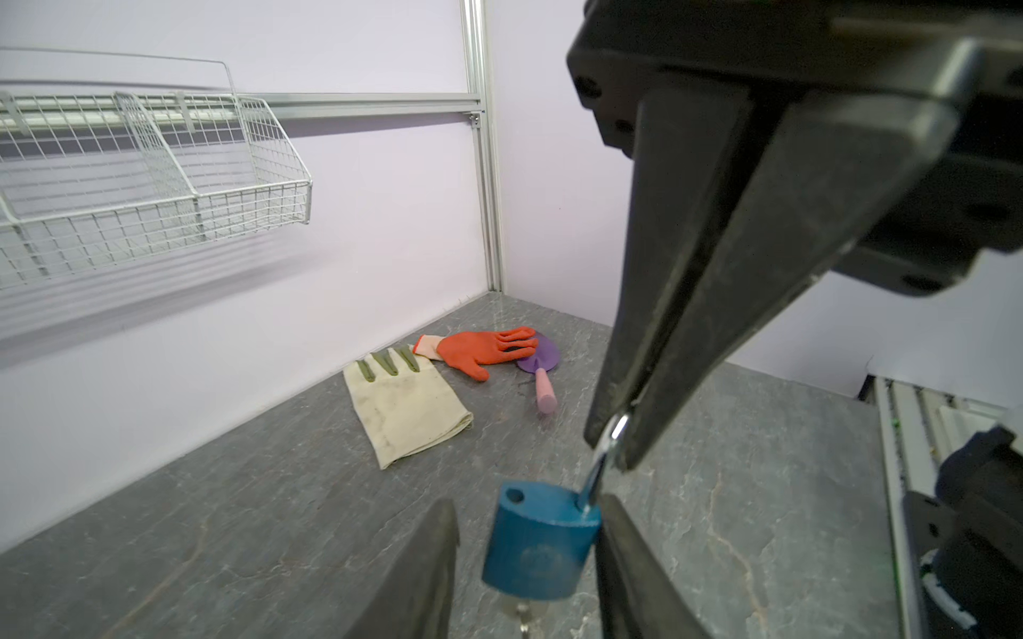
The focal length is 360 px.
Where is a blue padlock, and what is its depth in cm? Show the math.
Position in the image: (545, 533)
Edges: (491, 532), (588, 552)
Span in the image = sqrt((588 - 491)**2 + (552 - 532)**2) = 99 px
Real span ~ 2.2 cm
Distance from the camera = focal length * real span / span in the image = 360 * 2.2 / 99 = 8.0 cm
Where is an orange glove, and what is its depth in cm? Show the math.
Position in the image: (467, 349)
Edges: (443, 359), (535, 351)
Span in the image = sqrt((535 - 443)**2 + (359 - 351)**2) = 92 px
Real span ~ 15.7 cm
Distance from the camera = focal length * real span / span in the image = 360 * 15.7 / 92 = 61.4 cm
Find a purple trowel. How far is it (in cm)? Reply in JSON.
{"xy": [545, 360], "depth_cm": 59.5}
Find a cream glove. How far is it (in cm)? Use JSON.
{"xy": [410, 409], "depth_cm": 51.3}
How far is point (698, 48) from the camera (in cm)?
7.0
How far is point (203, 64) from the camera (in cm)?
42.6
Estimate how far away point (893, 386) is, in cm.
51.2
